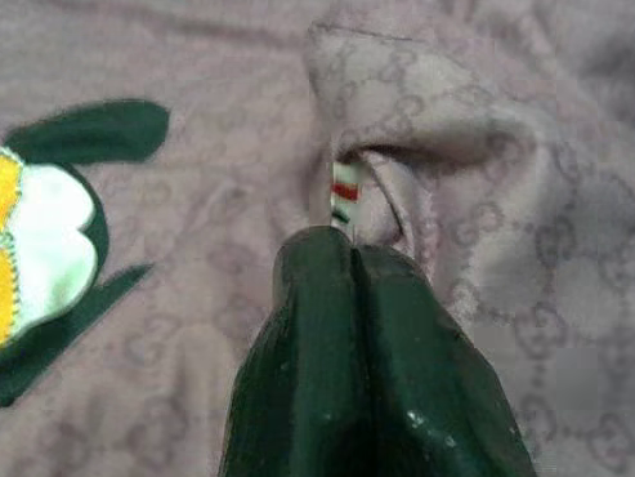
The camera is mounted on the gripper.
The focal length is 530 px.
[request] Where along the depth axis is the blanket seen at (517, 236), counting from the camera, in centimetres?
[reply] 10 centimetres.
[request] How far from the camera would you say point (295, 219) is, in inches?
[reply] 8 inches.
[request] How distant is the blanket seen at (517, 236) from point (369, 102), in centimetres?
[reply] 4 centimetres.
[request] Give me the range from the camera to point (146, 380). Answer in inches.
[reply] 5 inches.
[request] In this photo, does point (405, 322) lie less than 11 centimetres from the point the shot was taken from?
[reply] Yes.
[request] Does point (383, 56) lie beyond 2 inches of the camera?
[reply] Yes.
